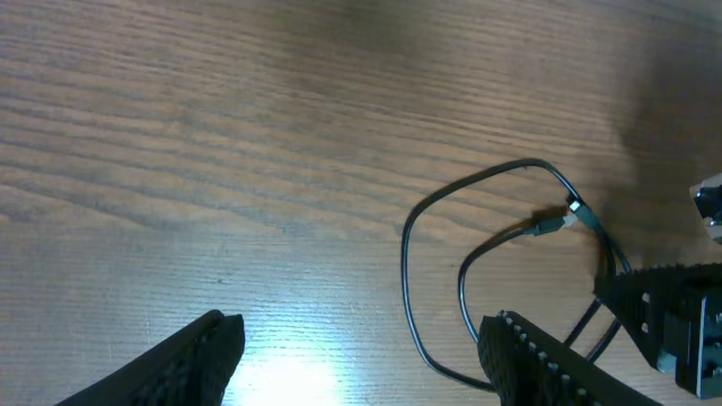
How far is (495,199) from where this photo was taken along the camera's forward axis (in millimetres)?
284

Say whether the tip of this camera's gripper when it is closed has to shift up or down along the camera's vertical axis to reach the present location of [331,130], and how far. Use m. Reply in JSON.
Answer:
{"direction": "up", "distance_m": 0.085}

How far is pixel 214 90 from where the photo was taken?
0.24 meters

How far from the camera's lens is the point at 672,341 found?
219mm

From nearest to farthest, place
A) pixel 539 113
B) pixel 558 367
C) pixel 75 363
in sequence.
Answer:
pixel 558 367
pixel 75 363
pixel 539 113

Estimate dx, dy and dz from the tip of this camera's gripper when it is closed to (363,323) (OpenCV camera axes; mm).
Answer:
(1, 54, 174)

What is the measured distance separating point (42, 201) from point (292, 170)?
153 mm

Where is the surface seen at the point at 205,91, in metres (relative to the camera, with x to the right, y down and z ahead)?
(-0.102, -0.073, 0.237)

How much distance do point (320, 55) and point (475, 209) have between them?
0.521 ft

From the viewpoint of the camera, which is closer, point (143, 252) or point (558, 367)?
point (558, 367)

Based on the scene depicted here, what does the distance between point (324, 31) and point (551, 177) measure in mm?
206

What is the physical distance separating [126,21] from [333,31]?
129 mm

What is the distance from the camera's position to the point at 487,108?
10.92 inches

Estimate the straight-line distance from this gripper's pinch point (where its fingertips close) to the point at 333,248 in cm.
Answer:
16.6

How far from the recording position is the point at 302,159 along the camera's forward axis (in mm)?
252

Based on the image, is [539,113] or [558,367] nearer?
[558,367]

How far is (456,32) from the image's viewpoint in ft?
0.88

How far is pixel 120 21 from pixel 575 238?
0.36 metres

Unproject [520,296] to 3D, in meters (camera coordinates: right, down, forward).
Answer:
(0.126, 0.074, 0.294)

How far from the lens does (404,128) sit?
0.27 m

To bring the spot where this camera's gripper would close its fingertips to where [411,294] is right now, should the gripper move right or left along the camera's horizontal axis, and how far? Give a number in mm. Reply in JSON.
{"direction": "right", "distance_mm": 37}

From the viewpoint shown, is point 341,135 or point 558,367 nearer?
point 558,367

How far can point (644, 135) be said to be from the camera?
0.31 meters

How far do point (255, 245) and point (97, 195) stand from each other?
0.334 ft

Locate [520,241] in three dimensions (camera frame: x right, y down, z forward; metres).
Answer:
(0.125, 0.030, 0.291)

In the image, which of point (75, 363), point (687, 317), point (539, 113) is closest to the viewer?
point (687, 317)

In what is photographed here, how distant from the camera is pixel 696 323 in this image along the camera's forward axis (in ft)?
0.67
